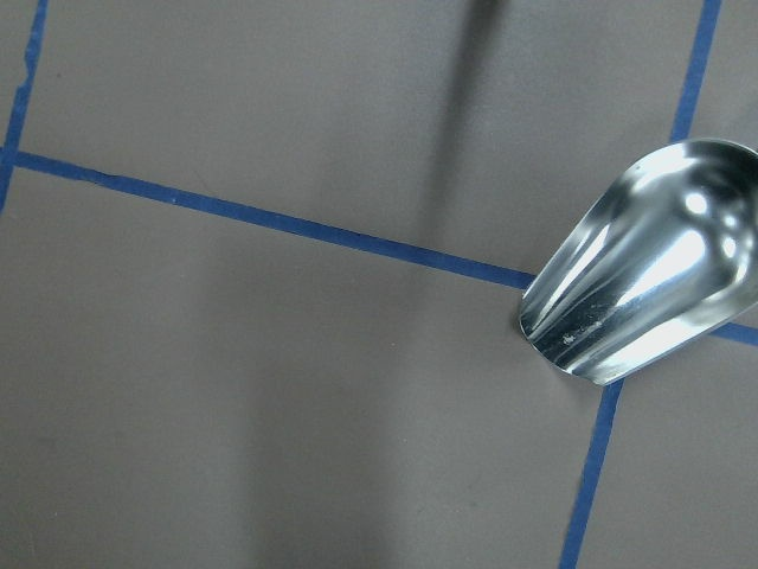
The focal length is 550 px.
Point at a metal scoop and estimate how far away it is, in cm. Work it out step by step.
Position in the image: (656, 267)
Endpoints: (610, 187), (693, 338)
Apparent size = √((693 − 610)² + (338 − 187)²) = 172 px
Actual size ≈ 9.5 cm
Depth = focal length × actual size / apparent size = 550 × 9.5 / 172 = 30.4 cm
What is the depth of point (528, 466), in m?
0.33
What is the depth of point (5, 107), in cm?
35.2
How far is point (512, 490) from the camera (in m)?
0.33
